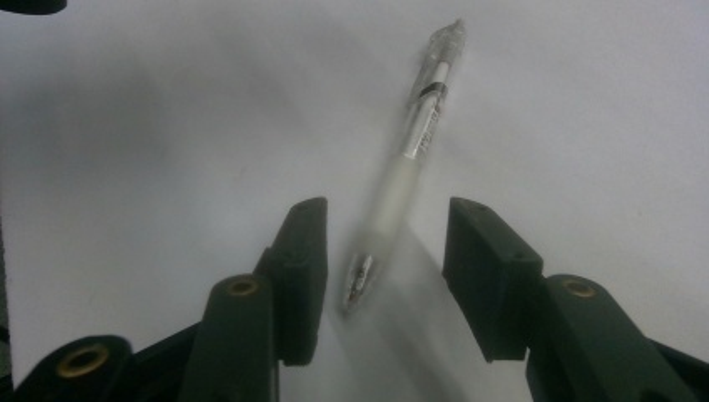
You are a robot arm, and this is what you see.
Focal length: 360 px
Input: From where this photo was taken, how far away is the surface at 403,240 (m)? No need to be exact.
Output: 0.12 metres
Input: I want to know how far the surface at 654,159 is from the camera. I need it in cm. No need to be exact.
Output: 14 centimetres
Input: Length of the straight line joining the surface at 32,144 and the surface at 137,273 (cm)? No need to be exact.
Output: 8 centimetres
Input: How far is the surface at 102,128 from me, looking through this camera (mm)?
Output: 142 millimetres
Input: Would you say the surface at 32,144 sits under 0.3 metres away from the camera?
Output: yes
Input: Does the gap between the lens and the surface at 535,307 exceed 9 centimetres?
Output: no
